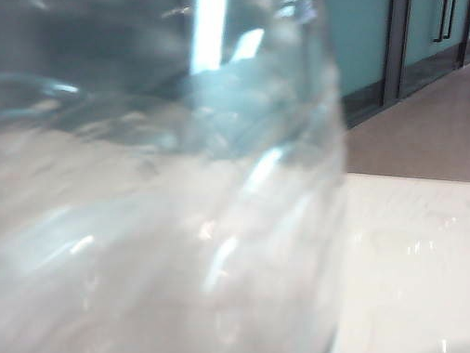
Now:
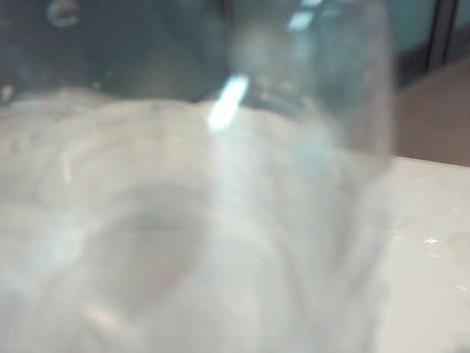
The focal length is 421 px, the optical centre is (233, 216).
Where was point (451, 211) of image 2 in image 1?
[375, 213]
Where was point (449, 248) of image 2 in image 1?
[370, 242]
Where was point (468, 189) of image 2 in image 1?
[391, 195]
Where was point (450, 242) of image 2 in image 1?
[371, 238]
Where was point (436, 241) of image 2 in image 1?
[361, 236]
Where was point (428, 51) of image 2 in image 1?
[382, 89]
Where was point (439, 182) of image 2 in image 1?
[367, 191]
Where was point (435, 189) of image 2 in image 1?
[362, 196]
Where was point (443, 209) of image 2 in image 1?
[368, 212]
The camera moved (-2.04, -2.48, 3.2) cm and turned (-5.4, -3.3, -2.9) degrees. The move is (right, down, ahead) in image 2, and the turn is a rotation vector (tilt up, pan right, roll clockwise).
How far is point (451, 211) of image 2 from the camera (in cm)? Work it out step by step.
In image 1: (375, 213)
Lens distortion: small
With the camera's turn undone = (375, 213) rotated by (5.4, 3.3, 2.9) degrees = (404, 181)
Shift in x = 404 - 451 = -47 px
Pixels from centre = 404 - 233 = 171 px
Depth = (focal length * move right - pixels from centre * move ahead) / shift = (421 * (-2.04) - 171 * 3.2) / (-47) = (-858.84 - 547.2) / (-47) = -1406.04 / (-47) = 29.9 cm
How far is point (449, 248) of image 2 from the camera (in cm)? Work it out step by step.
In image 1: (370, 242)
Lens distortion: small
With the camera's turn undone = (370, 242) rotated by (5.4, 3.3, 2.9) degrees = (397, 210)
Shift in x = 397 - 449 = -52 px
Pixels from centre = 397 - 233 = 164 px
Depth = (focal length * move right - pixels from centre * move ahead) / shift = (421 * (-2.04) - 164 * 3.2) / (-52) = (-858.84 - 524.8) / (-52) = -1383.64 / (-52) = 26.6 cm
